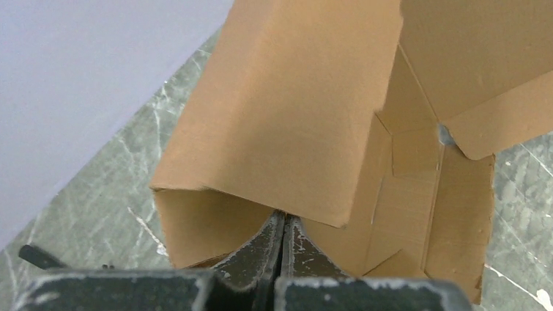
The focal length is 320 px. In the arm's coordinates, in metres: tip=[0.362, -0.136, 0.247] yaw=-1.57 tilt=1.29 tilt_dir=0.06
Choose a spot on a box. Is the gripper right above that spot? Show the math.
Box: pixel (338, 88)
Where the gripper would land: (287, 215)
Gap right in the image ≈ 0.028 m
Gap up in the image ≈ 0.051 m
Image right, in the arm's axes = (cos(yaw), sin(yaw)) = (cos(-1.57), sin(-1.57)) = (0.001, -1.000)
Image up, in the arm's axes = (-sin(yaw), cos(yaw)) = (1.000, 0.001)
Move = gap right · image right + gap up · image up = 0.028 · (0.001, -1.000) + 0.051 · (1.000, 0.001) = (0.051, -0.028) m
Target = tip + move = (0.362, -0.136) + (0.051, -0.028) = (0.413, -0.164) m
Length of the move = √(0.051² + (-0.028)²) = 0.058 m
Lined up (within 0.02 m)? 0.058 ≥ 0.02, so no
